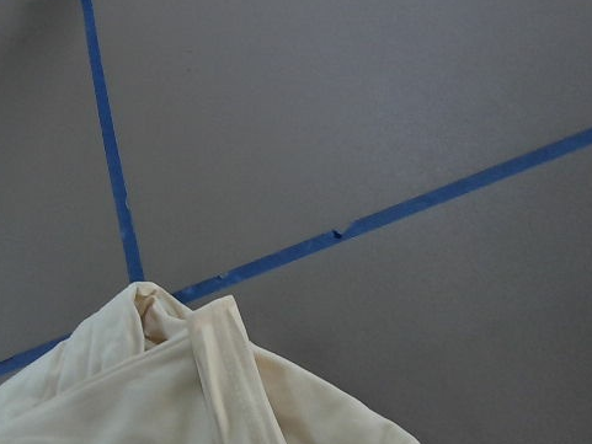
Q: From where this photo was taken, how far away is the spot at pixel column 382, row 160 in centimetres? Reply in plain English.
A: The estimated depth of the spot at pixel column 382, row 160 from the camera is 35.9 cm.
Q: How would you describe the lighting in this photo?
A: Rather dim.
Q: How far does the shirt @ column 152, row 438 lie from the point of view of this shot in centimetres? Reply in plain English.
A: The distance from the camera to the shirt @ column 152, row 438 comes out to 26.9 cm.
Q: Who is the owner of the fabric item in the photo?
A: The photo cannot show that.
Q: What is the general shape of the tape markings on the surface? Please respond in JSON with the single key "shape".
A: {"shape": "long, straight strips"}
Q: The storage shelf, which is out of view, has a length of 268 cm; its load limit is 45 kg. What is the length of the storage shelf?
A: 268 cm.
